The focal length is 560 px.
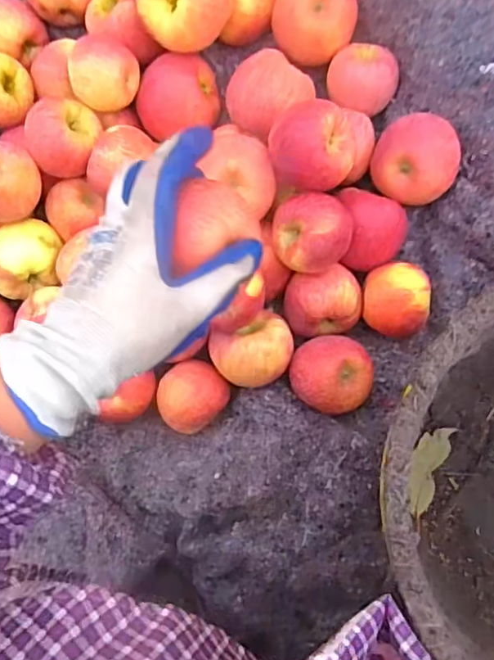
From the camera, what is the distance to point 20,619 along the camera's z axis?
0.271 m

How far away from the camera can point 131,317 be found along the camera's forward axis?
27.9 centimetres

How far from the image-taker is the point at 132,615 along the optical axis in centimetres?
29.1

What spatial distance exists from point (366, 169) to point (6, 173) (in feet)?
1.106

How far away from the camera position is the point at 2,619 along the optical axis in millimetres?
275

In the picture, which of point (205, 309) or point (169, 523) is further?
point (169, 523)

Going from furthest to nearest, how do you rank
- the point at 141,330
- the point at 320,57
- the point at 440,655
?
the point at 320,57
the point at 440,655
the point at 141,330

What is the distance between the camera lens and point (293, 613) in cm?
50.8

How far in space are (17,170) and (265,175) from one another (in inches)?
9.00

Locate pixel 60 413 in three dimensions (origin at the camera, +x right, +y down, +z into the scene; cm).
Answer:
(-9.2, 4.1, 27.1)

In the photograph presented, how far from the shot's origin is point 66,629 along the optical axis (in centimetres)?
26.2

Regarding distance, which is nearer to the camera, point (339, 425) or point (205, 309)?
point (205, 309)

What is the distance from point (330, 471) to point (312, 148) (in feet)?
0.959

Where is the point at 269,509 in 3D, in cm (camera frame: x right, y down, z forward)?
(2.2, 17.5, 53.2)

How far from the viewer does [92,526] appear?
1.710ft

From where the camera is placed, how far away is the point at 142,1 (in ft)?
1.675

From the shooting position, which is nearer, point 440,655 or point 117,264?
point 117,264

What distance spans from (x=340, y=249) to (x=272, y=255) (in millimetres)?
65

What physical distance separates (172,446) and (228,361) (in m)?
0.118

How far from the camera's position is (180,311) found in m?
0.285

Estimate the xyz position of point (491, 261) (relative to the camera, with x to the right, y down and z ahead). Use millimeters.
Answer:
(231, -64, 532)

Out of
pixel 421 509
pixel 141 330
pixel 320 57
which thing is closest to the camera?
pixel 141 330

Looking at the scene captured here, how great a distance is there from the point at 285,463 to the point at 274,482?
2.2 cm
